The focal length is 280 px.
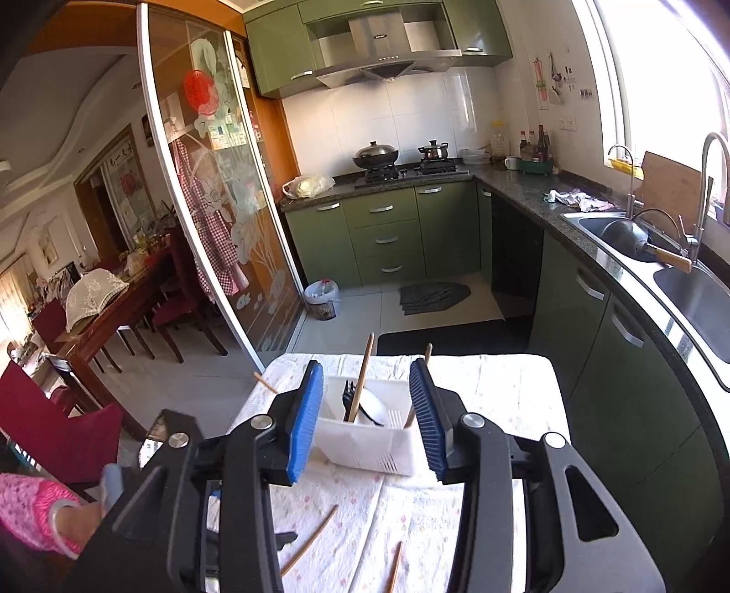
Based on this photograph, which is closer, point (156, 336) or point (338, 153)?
point (338, 153)

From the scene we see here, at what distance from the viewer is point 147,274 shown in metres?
1.566

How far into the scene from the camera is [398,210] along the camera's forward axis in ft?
5.610

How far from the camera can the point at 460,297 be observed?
1851mm

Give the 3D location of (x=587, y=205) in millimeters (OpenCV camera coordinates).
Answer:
(855, -366, 769)

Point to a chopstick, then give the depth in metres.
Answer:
[362, 377], 0.273 metres

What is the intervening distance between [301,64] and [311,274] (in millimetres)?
1544

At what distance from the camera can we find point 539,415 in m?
0.354

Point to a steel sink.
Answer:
(685, 292)

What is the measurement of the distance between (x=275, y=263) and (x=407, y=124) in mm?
1443

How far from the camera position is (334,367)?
559 millimetres

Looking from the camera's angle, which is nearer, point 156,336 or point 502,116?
point 502,116

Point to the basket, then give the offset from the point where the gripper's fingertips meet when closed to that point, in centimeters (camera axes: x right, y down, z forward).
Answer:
(370, 445), offset (0.7, 12.6, 15.8)

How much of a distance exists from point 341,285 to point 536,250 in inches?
56.79

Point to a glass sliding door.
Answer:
(219, 205)

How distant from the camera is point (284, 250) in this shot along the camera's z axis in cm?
182.7

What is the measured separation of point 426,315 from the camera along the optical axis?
5.821ft

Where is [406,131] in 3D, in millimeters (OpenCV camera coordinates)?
(340, -1308, 1872)

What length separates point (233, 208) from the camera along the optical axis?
1.270m

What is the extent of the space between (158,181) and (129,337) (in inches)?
67.38

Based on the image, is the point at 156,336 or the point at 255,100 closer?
the point at 255,100
